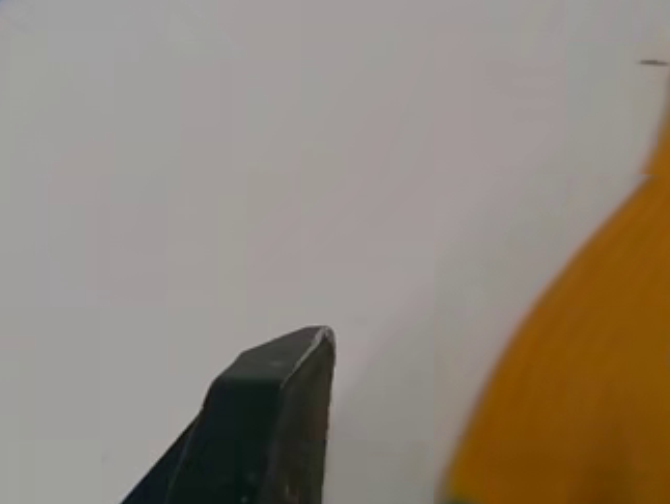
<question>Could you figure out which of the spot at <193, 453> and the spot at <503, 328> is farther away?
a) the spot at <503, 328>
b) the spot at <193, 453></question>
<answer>a</answer>
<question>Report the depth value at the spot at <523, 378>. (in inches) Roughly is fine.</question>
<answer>6 inches</answer>
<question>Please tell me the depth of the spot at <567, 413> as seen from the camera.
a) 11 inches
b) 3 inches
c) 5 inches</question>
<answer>c</answer>
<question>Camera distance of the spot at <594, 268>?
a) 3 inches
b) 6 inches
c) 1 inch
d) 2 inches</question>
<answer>b</answer>
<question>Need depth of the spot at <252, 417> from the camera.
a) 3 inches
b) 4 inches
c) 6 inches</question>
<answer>a</answer>
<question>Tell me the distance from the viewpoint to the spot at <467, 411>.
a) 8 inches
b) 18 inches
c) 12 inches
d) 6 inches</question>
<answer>d</answer>
